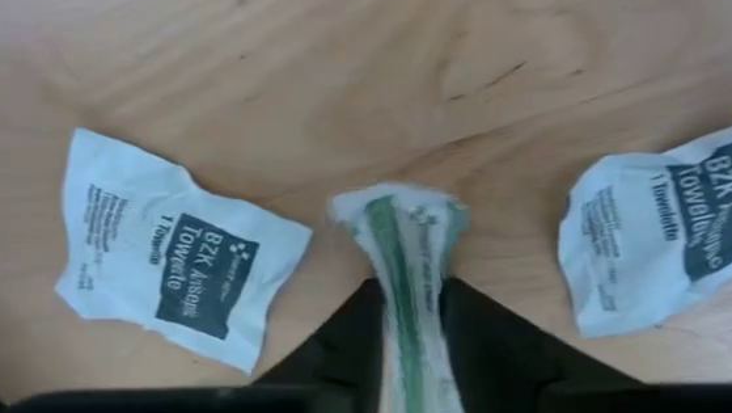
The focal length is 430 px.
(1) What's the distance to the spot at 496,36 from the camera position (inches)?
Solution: 3.3 inches.
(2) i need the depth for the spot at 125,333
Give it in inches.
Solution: Maybe 4.5 inches.
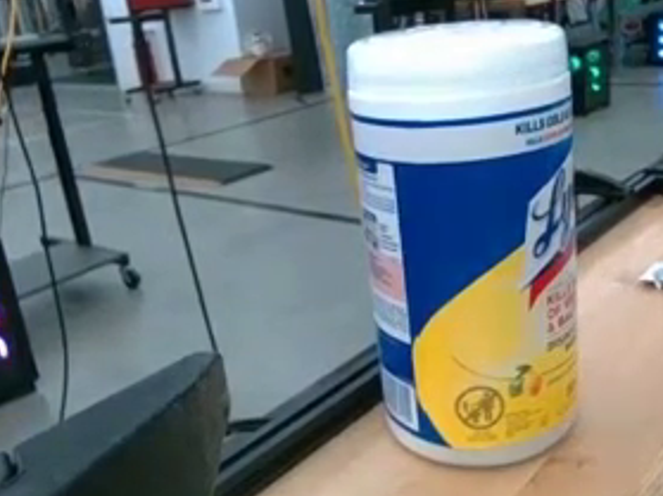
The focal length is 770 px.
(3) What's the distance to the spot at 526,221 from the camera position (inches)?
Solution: 12.9 inches.
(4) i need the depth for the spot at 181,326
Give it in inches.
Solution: Maybe 96.7 inches.
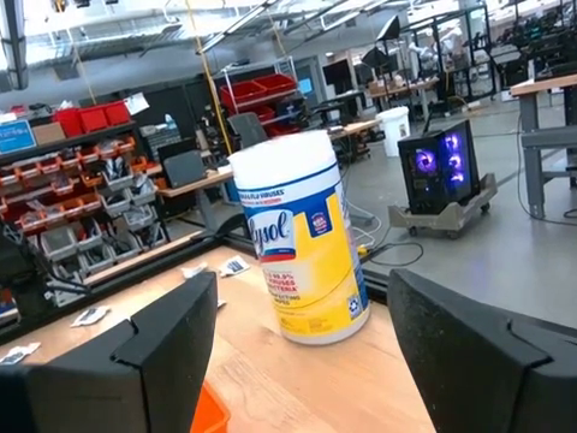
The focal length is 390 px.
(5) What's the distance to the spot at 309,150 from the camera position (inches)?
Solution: 14.0 inches.
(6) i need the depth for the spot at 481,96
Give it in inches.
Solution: Maybe 189.6 inches.
